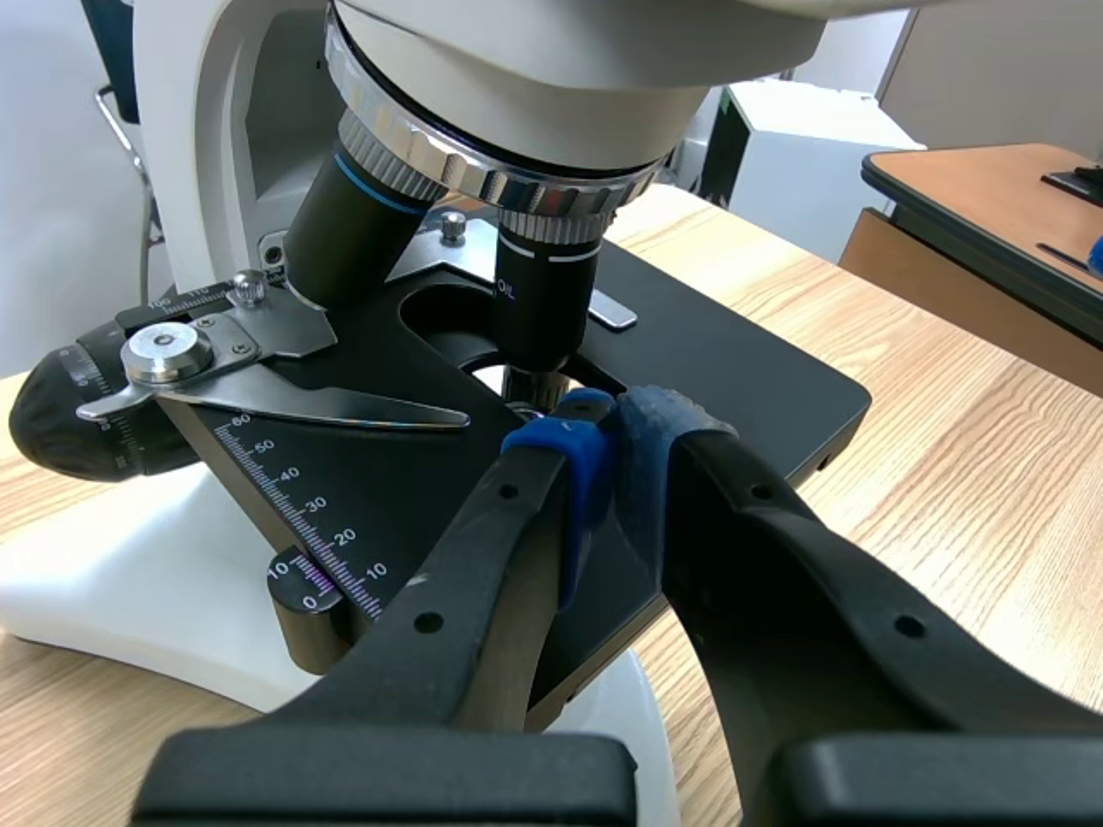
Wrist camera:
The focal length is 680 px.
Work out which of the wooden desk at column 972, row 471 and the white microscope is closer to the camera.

white microscope

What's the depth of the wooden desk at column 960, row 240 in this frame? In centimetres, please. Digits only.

81.5

